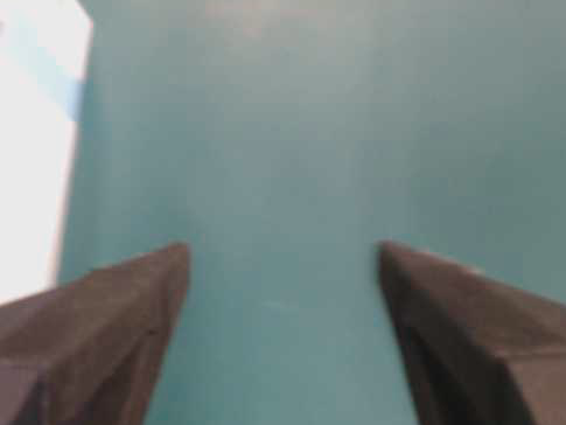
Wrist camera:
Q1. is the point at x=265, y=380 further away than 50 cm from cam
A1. No.

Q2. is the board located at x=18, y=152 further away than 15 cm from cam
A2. Yes.

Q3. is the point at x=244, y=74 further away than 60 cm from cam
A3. No.

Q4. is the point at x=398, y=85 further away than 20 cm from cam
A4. Yes.

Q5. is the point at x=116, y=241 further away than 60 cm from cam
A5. No.

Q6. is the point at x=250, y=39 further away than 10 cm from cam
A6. Yes.

